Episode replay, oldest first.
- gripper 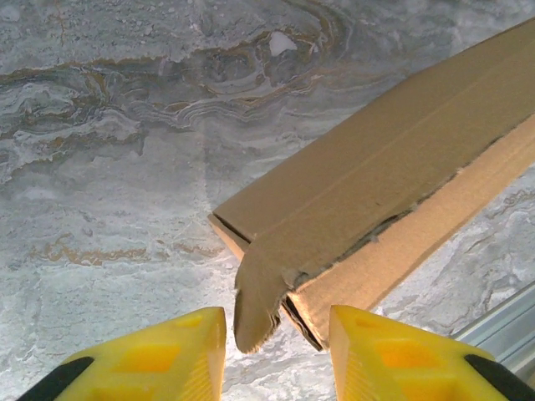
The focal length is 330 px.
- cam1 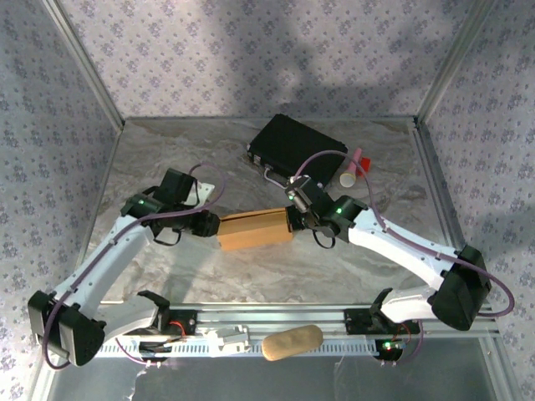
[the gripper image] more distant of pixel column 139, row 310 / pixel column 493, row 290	pixel column 493, row 290
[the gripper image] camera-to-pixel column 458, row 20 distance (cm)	29.5
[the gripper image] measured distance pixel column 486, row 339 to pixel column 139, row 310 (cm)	30.6
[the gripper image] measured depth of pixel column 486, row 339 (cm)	30.3
